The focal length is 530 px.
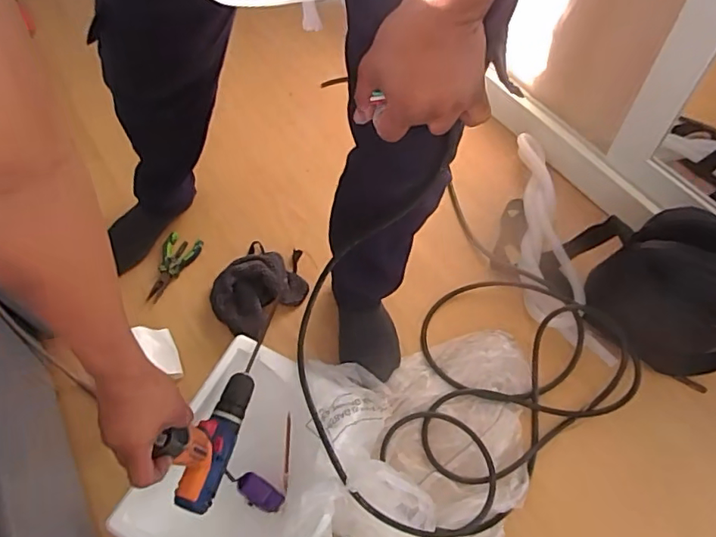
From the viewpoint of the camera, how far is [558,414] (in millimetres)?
874

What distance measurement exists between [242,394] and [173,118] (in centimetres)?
43.2

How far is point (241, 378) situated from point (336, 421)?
16.0 cm

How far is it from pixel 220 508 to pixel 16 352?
1.346 ft

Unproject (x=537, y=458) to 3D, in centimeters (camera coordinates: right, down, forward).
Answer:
(27.8, 29.9, 84.0)

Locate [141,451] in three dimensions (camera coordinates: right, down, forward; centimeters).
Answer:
(-22.4, 18.9, 52.7)

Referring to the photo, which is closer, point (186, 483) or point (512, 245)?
point (186, 483)

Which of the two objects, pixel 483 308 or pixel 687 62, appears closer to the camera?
pixel 687 62

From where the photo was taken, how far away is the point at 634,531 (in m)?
0.795

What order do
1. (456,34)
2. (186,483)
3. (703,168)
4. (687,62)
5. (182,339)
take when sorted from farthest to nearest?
(703,168) → (182,339) → (687,62) → (186,483) → (456,34)

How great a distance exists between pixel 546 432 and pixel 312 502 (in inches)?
15.74

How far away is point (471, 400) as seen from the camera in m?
0.886

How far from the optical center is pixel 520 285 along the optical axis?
985mm

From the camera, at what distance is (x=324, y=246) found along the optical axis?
1.072 metres

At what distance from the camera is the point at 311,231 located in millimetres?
1086

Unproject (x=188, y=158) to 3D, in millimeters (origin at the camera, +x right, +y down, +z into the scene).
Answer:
(-285, -183, 883)

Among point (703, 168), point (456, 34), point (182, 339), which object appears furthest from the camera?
point (703, 168)

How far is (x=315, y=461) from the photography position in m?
0.749

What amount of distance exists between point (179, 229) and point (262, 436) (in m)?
0.455

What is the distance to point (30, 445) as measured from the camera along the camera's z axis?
714mm

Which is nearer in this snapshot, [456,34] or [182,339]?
[456,34]

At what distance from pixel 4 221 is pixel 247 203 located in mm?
763

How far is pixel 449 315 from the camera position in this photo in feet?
3.188
